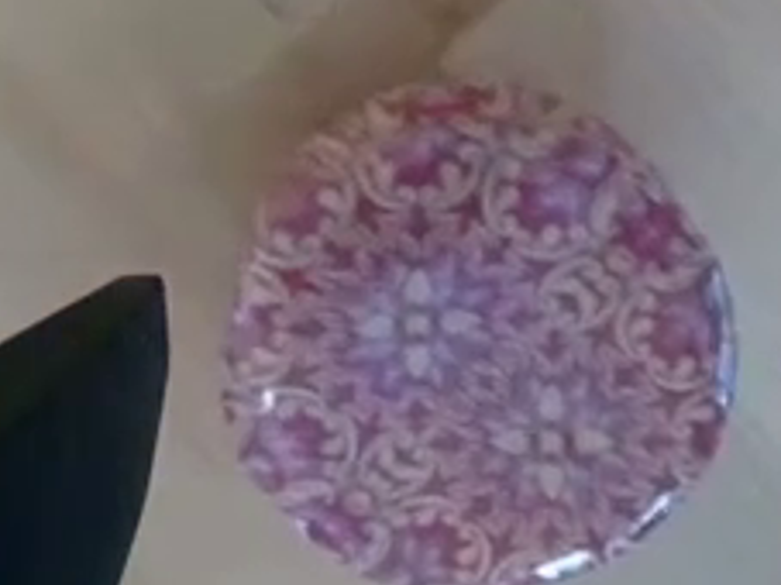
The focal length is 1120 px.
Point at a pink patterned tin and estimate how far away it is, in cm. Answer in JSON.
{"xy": [483, 332], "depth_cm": 12.7}
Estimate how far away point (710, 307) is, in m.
0.126
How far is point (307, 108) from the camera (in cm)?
16.1
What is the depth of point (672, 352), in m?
0.127
